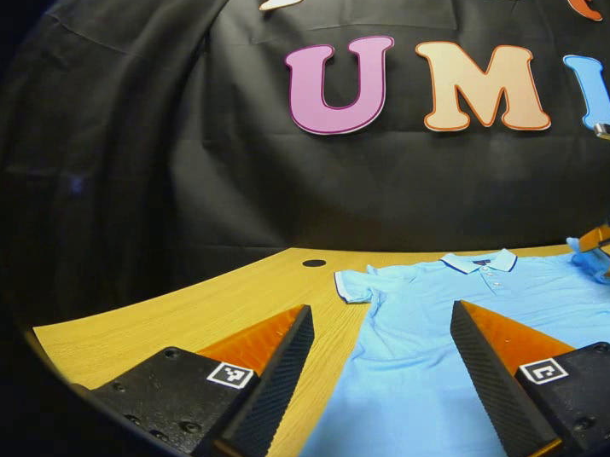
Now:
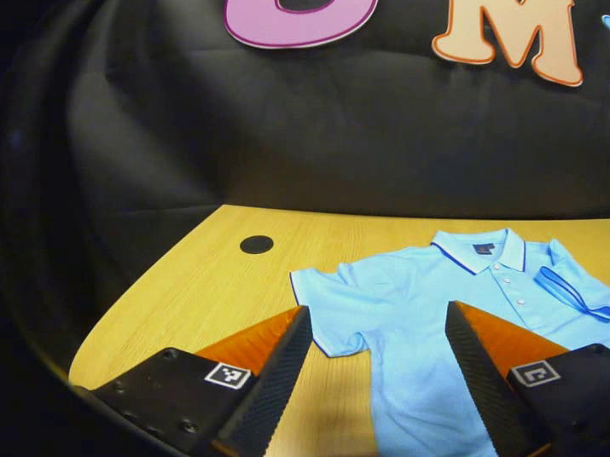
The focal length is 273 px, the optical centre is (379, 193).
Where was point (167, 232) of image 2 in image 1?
[243, 264]
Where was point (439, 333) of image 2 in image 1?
[424, 296]
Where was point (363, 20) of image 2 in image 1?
[378, 111]
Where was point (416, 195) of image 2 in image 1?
[432, 232]
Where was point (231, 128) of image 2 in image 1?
[299, 188]
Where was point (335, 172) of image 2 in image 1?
[372, 218]
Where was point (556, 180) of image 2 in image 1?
[548, 208]
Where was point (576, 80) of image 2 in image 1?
[544, 124]
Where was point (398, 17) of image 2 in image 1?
[400, 105]
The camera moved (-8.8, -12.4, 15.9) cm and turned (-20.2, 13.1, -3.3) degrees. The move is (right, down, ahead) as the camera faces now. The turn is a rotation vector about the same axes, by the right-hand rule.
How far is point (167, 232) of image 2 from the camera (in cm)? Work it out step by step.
Match in image 1: (243, 264)
Lens distortion: too large to triangulate
Estimated depth ≈ 45.2 cm
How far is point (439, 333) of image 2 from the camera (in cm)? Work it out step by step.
Match in image 1: (424, 296)
Lens distortion: too large to triangulate
Estimated depth ≈ 22.9 cm
